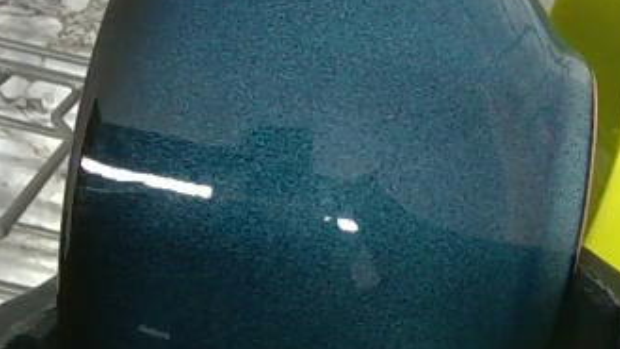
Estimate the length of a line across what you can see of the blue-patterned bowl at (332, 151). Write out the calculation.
Real span: about 7.0 cm
Edge pixels: (78, 142), (584, 199)
Span in pixels = sqrt((584 - 78)^2 + (199 - 142)^2) = 509 px
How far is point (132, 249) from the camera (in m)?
0.09
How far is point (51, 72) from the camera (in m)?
0.30
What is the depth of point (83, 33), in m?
0.30
